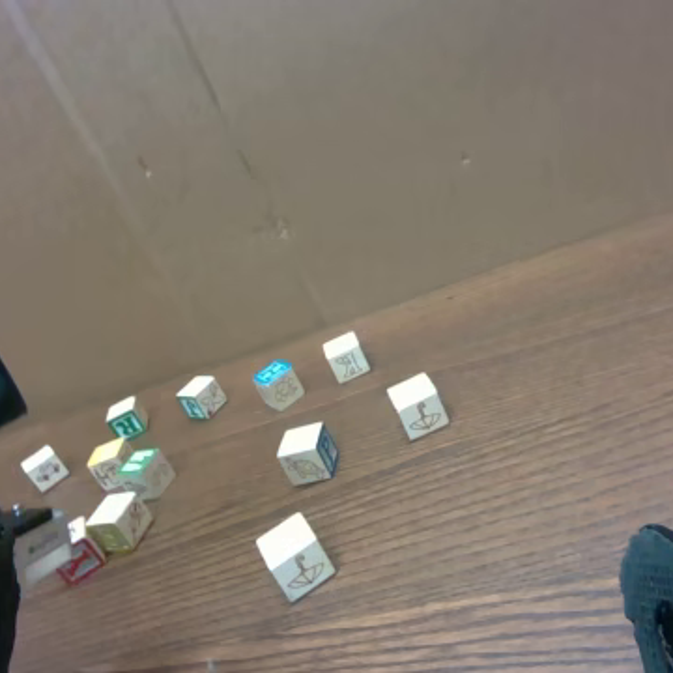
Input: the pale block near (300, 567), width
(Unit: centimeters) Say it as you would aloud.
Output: Three centimetres.
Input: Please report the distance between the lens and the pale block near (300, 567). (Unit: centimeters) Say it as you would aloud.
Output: Thirty-three centimetres.
